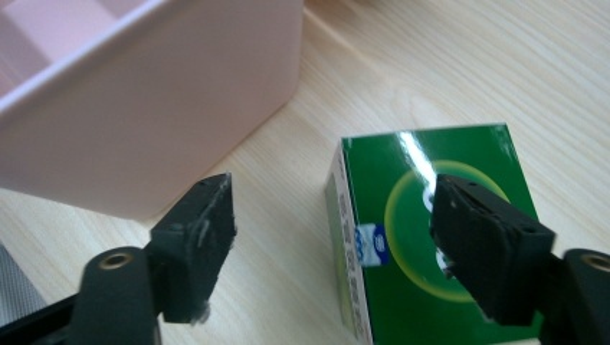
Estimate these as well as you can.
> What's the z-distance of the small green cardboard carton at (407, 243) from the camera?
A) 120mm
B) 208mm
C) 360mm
A) 120mm
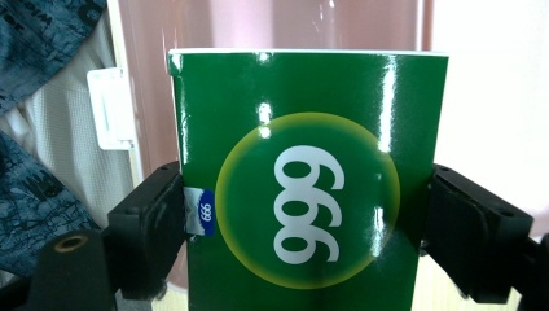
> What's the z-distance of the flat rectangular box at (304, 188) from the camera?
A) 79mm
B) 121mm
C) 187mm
A) 79mm
